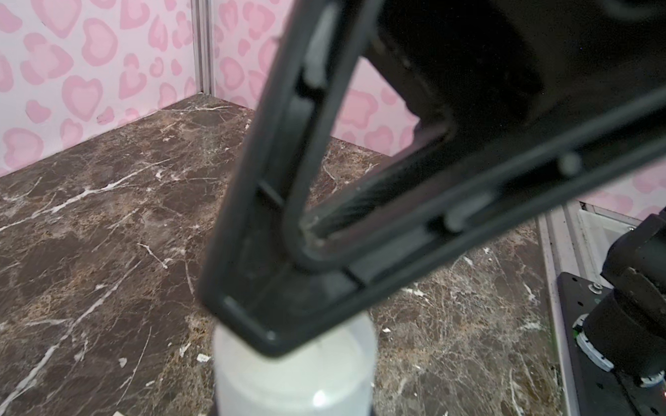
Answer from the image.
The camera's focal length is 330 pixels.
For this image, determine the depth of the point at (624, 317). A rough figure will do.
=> approx. 34 cm
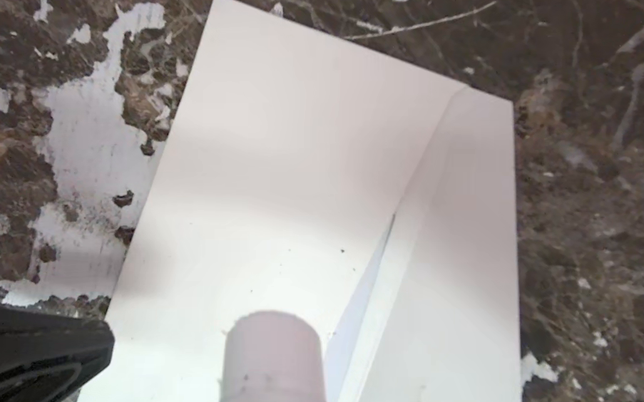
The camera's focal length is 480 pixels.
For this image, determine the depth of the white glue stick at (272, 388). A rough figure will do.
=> approx. 10 cm
